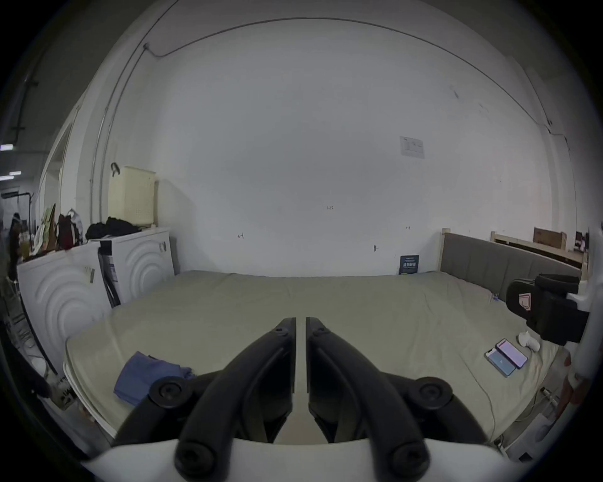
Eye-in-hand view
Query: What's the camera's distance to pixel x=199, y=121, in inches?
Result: 45.1
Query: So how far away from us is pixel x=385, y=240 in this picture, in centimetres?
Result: 123.2
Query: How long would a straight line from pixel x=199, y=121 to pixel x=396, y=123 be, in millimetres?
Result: 1638
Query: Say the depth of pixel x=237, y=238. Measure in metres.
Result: 1.284
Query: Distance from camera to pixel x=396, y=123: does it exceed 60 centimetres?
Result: Yes.
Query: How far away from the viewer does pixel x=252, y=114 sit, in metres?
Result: 1.130
